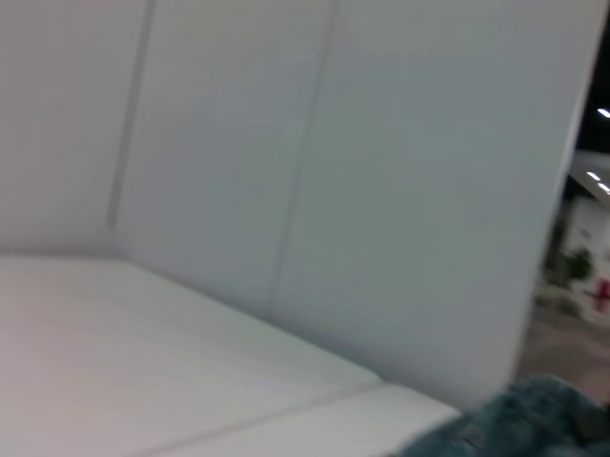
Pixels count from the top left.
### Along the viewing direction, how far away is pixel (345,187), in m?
0.882 meters

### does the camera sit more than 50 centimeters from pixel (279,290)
yes

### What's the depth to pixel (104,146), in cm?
104.9 centimeters

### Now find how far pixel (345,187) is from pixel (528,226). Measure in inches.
10.5 inches

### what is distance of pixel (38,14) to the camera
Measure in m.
0.897 meters

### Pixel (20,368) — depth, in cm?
53.5 centimeters

